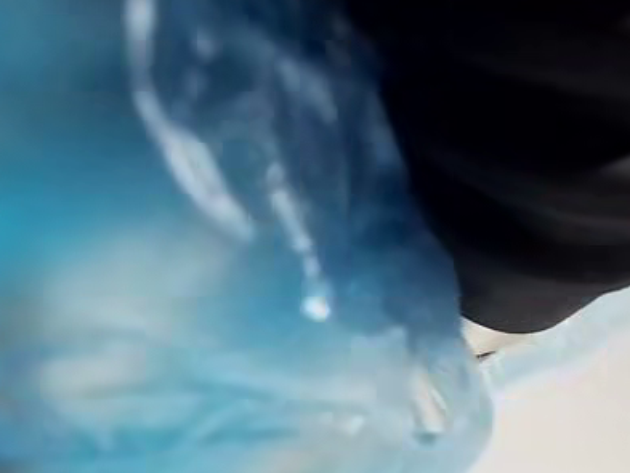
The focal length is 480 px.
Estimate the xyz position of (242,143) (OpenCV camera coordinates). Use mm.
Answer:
(-14, -19, 105)

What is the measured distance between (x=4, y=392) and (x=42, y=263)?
0.081 feet

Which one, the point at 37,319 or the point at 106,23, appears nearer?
the point at 37,319

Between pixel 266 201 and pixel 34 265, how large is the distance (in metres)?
0.04

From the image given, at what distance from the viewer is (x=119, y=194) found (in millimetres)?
108

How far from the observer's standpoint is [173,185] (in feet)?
0.34

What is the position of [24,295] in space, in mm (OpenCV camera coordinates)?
(-53, 11, 95)

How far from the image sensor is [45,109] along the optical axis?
105mm

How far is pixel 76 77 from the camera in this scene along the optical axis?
107 mm

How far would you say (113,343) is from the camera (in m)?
0.10

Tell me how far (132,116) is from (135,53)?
0.02 m

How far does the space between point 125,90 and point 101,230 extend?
1.16 inches

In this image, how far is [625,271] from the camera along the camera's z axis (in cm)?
8.5

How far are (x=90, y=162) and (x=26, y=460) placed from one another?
0.191ft

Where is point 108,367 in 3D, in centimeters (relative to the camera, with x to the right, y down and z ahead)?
(-4.0, 2.6, 9.7)

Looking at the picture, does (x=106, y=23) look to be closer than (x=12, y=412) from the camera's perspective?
No

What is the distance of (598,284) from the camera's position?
0.284 ft

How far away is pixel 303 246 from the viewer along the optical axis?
0.361ft

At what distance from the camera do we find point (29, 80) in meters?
0.11

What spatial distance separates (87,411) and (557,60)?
0.10 m
